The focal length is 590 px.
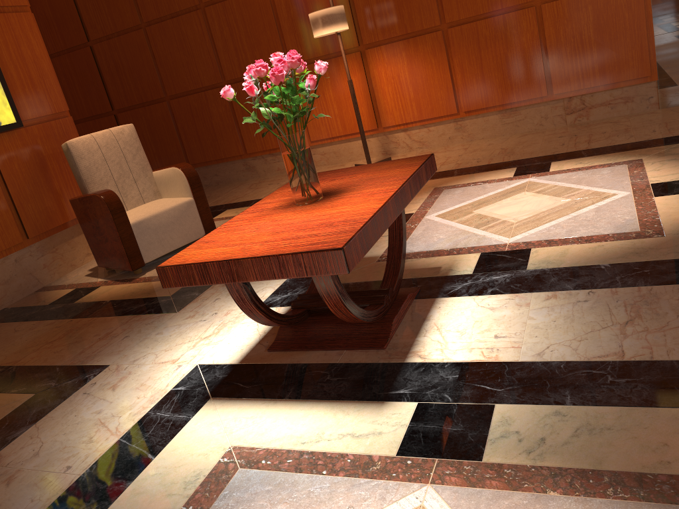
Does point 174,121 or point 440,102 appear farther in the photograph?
point 174,121

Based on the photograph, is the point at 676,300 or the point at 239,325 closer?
the point at 676,300

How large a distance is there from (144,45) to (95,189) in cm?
290

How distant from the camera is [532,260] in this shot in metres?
2.62

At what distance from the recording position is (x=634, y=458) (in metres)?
1.40

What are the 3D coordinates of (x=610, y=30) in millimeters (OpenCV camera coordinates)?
(2197, -1630, 4767)

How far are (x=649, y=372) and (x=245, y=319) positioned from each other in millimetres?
1737

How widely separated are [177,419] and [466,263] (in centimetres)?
146

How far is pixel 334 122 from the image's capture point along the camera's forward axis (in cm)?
595

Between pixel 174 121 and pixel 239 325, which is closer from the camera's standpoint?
pixel 239 325

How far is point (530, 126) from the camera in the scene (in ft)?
17.4

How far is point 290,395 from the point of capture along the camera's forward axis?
205cm

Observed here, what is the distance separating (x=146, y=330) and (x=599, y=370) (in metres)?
2.14

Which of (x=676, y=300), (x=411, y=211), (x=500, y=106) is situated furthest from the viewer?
(x=500, y=106)

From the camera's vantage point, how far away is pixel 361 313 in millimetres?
2145

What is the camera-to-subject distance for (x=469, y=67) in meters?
5.28

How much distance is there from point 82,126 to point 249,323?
18.1ft

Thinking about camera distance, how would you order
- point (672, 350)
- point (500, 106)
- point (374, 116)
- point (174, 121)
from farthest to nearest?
point (174, 121) > point (374, 116) > point (500, 106) > point (672, 350)

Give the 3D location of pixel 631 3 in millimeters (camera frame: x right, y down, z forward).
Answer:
(2312, -1800, 4650)

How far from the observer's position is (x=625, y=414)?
155 centimetres

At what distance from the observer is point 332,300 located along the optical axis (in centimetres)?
202

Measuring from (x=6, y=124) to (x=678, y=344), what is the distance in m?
4.20

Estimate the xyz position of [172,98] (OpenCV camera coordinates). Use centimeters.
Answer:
(-188, -149, 660)
